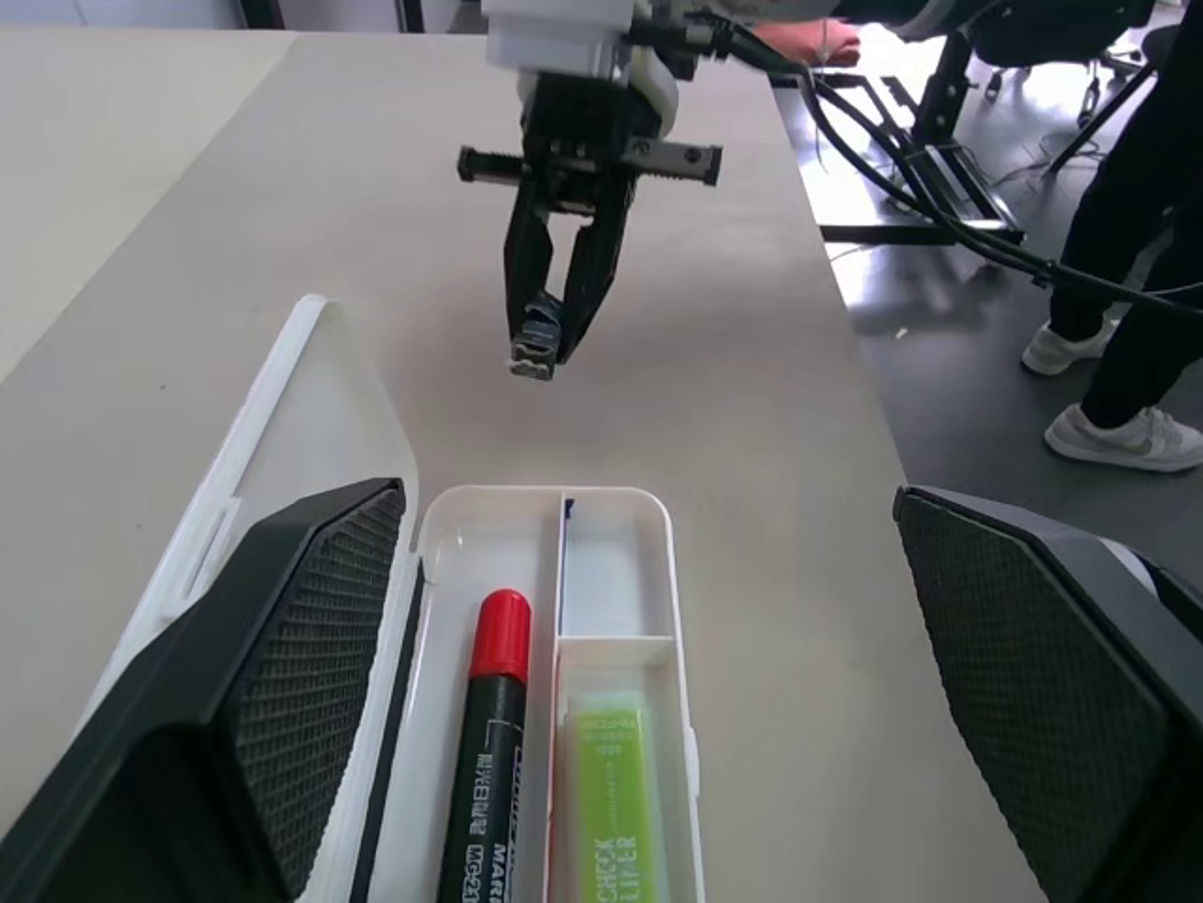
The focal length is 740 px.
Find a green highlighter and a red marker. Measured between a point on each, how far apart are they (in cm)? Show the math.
Green highlighter: pixel (615, 813), depth ≈ 17.7 cm
Red marker: pixel (482, 823), depth ≈ 17.7 cm
Difference in the image plane ≈ 3.2 cm
Depth difference = 17.7 − 17.7 = 0.0 cm
Total distance = √(difference in the image plane² + depth difference²) = √(3.2² + 0.0²) = 3.2 cm
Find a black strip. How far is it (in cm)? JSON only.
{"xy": [369, 841], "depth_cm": 17.9}
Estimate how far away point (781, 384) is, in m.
0.30
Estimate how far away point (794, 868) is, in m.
0.18
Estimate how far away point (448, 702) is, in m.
0.21
